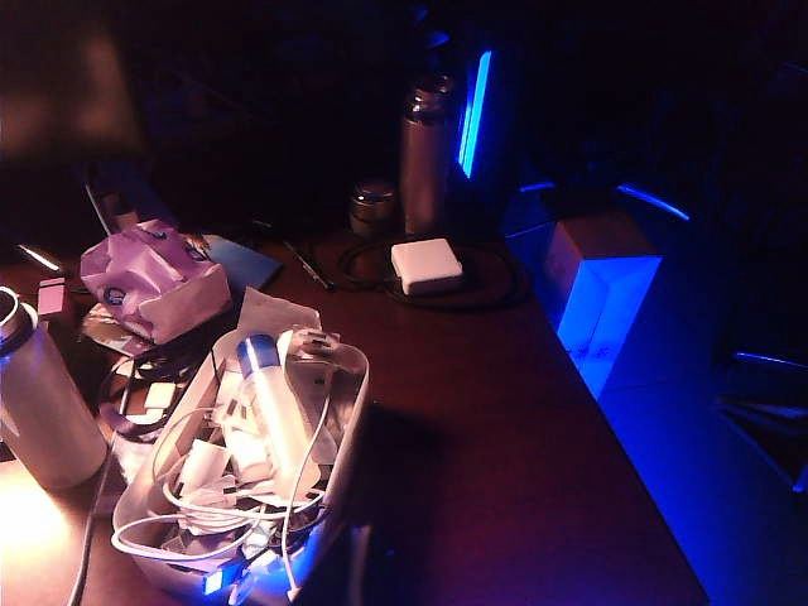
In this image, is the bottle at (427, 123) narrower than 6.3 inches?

Yes

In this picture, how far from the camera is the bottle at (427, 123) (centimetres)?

It's about 70.9 centimetres away.

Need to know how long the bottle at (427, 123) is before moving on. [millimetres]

Around 211 millimetres, longest side.

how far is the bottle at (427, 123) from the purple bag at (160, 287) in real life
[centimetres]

36.4 centimetres

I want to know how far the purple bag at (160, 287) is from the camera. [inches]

I'd estimate 23.7 inches.

